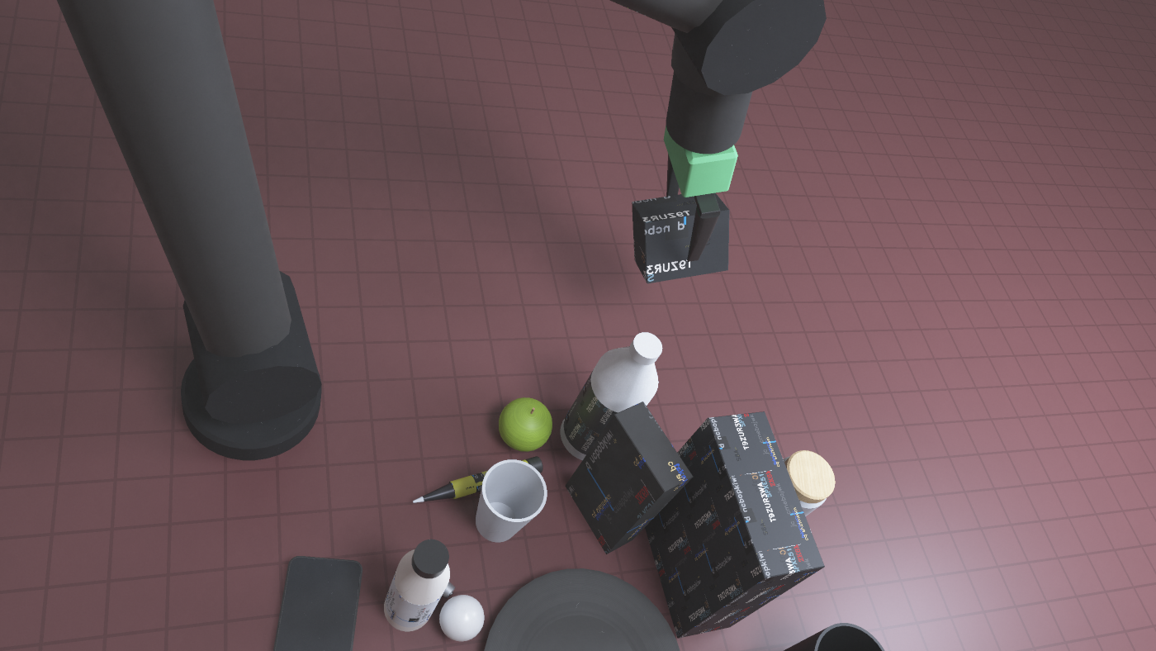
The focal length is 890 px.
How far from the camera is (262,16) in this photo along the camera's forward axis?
1.248 meters

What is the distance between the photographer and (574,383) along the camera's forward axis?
3.491 ft

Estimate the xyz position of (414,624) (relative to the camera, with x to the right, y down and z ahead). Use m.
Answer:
(-0.155, 0.282, 0.838)

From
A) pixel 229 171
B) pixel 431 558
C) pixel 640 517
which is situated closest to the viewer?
pixel 229 171

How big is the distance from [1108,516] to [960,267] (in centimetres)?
41.4

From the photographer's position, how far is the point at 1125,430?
1292 millimetres

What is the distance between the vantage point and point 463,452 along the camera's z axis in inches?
38.36

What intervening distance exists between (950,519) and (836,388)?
21.2cm

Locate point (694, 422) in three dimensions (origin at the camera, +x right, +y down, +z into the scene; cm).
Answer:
(14.1, 11.8, 108.3)

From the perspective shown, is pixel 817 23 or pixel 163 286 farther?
pixel 163 286

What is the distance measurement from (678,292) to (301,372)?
21.65 inches

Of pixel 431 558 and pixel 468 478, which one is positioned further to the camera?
pixel 468 478

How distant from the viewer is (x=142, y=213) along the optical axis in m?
1.022

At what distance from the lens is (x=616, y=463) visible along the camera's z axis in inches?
34.44

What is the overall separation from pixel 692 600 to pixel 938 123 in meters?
1.076

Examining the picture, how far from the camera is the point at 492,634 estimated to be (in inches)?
33.91

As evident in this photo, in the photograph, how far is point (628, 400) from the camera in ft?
2.947
